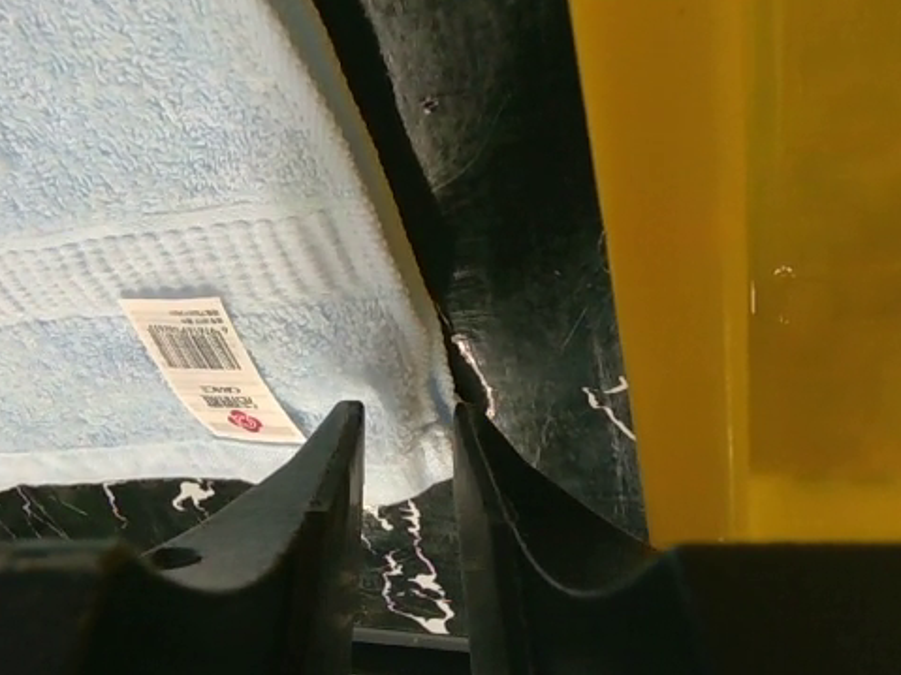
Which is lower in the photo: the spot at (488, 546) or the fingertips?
the spot at (488, 546)
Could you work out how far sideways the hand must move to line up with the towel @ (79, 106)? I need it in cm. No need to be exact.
6 to the left
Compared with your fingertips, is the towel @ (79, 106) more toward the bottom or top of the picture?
top
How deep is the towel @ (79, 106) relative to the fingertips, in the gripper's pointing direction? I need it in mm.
41
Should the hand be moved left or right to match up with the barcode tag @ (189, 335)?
left
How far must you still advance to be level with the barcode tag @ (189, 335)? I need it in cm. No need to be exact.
3
